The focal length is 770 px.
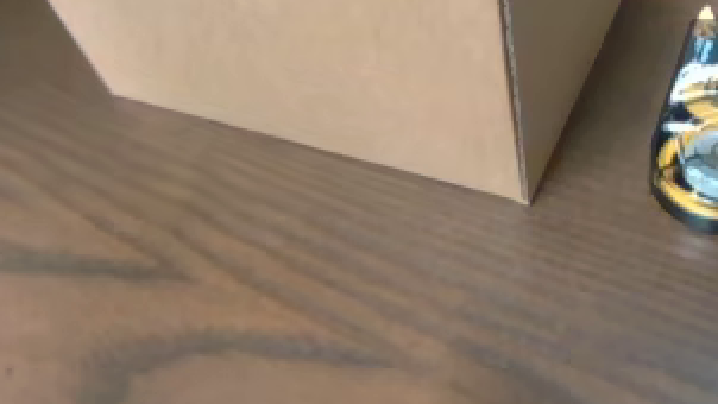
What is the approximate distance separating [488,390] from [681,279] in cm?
6.8

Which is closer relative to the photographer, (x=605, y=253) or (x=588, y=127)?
(x=605, y=253)

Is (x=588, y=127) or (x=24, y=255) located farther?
(x=24, y=255)

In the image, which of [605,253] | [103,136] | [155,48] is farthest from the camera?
[103,136]

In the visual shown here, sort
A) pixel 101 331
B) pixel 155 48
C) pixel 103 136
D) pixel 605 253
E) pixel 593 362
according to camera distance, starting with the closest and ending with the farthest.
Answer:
pixel 593 362 → pixel 605 253 → pixel 101 331 → pixel 155 48 → pixel 103 136

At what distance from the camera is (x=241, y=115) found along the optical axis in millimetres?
302

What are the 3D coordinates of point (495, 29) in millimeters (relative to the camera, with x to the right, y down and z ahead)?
(36, -45, 197)

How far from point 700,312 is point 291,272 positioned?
0.428ft

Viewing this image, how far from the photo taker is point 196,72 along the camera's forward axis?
29.1cm

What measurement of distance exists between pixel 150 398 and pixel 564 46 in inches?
6.82

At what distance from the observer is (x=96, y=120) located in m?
0.336

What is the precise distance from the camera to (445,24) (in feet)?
0.670

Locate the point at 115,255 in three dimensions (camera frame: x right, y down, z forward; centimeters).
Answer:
(-8.8, 1.9, 28.7)

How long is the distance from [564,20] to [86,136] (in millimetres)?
203

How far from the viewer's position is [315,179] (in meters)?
0.287

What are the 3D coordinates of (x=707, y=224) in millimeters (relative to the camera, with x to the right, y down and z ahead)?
(108, 7, 232)

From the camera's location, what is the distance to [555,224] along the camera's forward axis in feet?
0.822

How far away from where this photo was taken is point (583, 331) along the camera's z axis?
0.226m

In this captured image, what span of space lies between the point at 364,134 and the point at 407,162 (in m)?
0.018

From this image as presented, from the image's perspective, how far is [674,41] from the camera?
0.286 meters

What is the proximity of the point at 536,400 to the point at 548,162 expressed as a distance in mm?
87

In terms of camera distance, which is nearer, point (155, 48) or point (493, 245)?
point (493, 245)

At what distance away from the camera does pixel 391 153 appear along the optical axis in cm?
27.3
